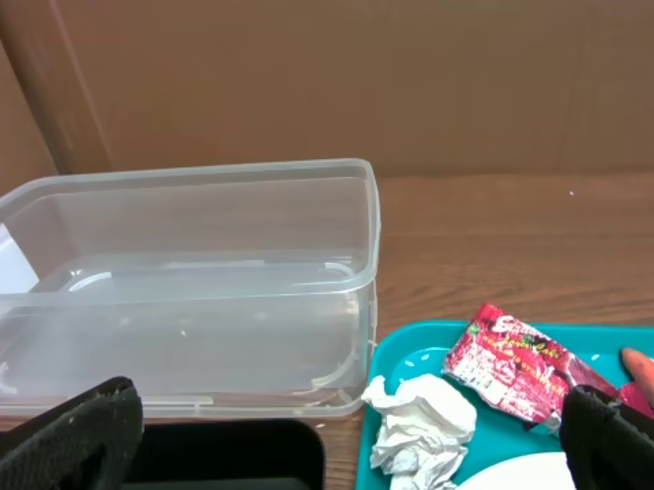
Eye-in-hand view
Query: For this image, is point (241, 355) less than 100 mm away from the camera?
(1) Yes
(2) No
Result: 2
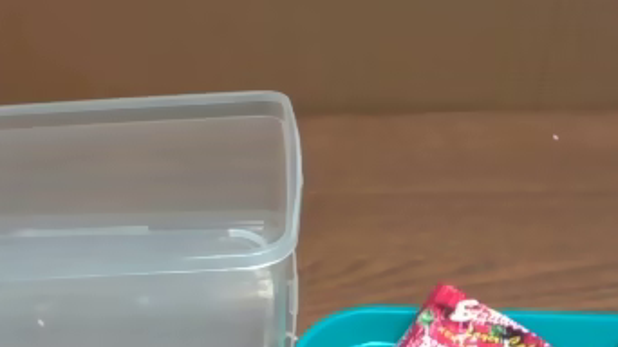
Query: For this image, is point (103, 118) less than 600 mm away from the camera?
(1) Yes
(2) No
Result: 1
